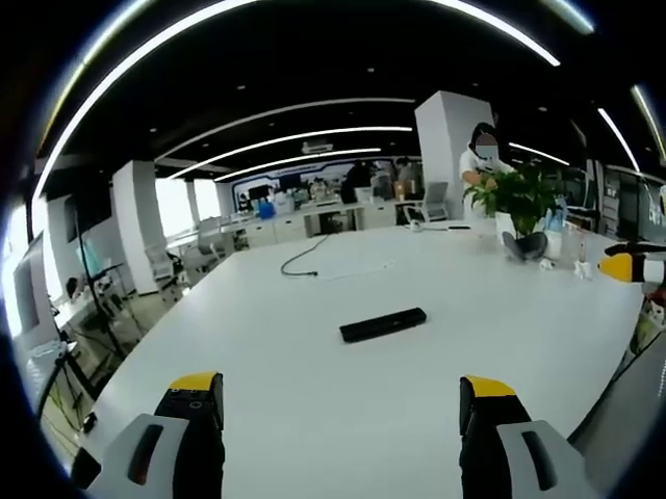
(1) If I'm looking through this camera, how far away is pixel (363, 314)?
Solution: 420 millimeters.
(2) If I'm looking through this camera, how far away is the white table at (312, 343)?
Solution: 352 millimeters.
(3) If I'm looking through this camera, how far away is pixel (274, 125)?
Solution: 3564 millimeters.
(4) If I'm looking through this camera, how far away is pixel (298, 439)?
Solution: 184 millimeters.
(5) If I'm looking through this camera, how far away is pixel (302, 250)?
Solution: 961 millimeters.
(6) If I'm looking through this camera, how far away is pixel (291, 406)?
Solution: 230 millimeters.
